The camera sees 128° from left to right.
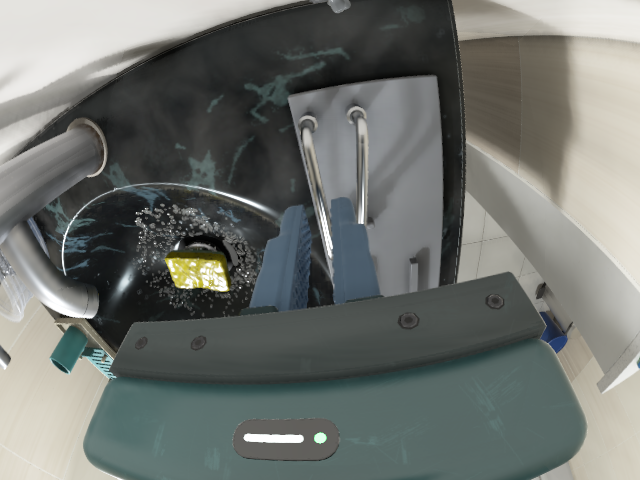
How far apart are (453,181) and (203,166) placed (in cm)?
18.7

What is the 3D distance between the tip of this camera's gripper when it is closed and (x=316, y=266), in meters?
0.120

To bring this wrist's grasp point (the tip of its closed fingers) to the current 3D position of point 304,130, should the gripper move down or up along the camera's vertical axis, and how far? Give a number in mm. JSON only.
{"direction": "up", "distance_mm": 43}

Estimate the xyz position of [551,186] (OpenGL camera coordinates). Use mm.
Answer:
(442, 102, -417)

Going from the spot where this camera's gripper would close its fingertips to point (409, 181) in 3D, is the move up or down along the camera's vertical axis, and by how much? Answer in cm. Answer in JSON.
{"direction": "up", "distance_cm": 2.9}

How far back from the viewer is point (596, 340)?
37.9 centimetres

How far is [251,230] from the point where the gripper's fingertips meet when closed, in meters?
0.183

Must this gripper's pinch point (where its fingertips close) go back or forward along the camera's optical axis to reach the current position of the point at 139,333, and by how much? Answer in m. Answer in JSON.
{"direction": "back", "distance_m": 0.082}

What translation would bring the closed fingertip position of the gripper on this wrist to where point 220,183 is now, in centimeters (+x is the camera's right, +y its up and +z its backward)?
(-7.5, 3.0, -5.0)

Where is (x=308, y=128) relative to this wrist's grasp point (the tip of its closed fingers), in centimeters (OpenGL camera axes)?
(-0.6, 4.5, 1.5)

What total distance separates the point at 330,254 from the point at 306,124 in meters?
0.076

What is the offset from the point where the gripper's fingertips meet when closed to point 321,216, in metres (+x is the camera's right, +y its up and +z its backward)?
(0.000, 0.001, -0.005)

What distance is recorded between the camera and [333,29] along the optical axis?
14.3cm

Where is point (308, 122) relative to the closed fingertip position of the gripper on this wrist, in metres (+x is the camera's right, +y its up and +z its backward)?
(-0.007, 0.052, 0.005)

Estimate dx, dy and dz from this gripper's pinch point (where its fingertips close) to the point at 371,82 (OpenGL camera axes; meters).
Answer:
(0.031, 0.084, -0.003)

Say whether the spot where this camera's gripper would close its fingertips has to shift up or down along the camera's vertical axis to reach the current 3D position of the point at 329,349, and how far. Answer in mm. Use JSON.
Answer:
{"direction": "down", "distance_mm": 34}

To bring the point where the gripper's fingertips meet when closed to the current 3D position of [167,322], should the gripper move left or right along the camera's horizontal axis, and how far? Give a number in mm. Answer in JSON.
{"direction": "left", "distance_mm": 45}

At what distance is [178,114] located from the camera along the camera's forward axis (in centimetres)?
17.2

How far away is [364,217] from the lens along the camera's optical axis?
15.8cm
